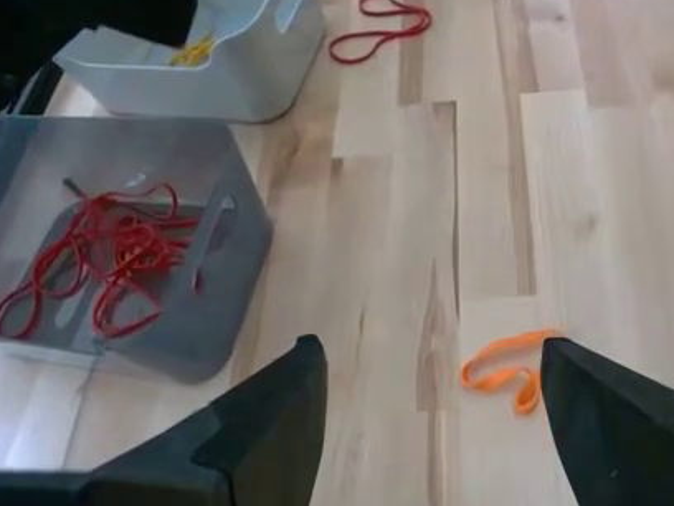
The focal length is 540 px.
Check whether the distance from the camera to the spot at pixel [189, 430] is below 0.15 m.
A. Yes B. No
A.
Figure out whether the spot at pixel [496, 281] or the spot at pixel [129, 96] is nearer the camera.
A. the spot at pixel [496, 281] B. the spot at pixel [129, 96]
A.
How far back from the lens is the spot at pixel [443, 93]?
A. 0.191 m B. 0.047 m C. 0.095 m D. 0.384 m
D.
Depth of the light basket located at [235, 38] from the viewer?
A. 0.754 m B. 0.348 m
B.
the depth at the spot at pixel [33, 435]?
A. 0.490 m B. 0.333 m
B.
How far from the camera would you say the spot at pixel [91, 119] is?
A. 0.714 m B. 0.493 m C. 0.235 m D. 0.340 m
D.
What's the depth to the spot at pixel [207, 177]?
A. 0.359 m B. 0.089 m C. 0.179 m D. 0.723 m
A.
